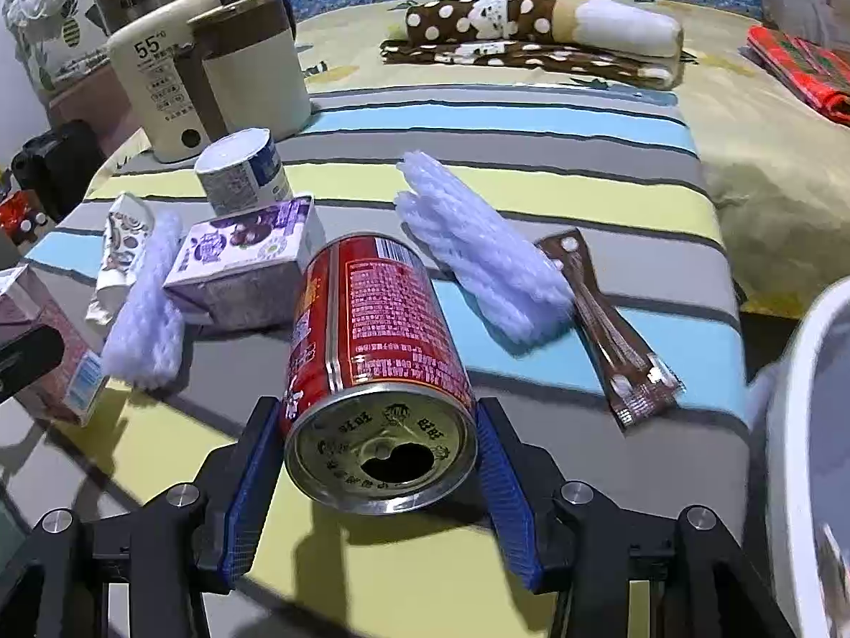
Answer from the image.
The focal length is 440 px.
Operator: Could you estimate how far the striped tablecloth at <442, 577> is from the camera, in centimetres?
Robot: 11.3 cm.
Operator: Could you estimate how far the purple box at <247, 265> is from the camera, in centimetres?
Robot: 18.7 cm.
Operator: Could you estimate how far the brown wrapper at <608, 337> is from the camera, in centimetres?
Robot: 14.7 cm.
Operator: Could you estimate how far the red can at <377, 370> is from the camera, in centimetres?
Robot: 10.4 cm.
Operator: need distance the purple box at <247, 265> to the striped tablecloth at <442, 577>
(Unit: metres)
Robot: 0.144 m.
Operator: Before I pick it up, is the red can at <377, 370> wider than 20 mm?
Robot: Yes.
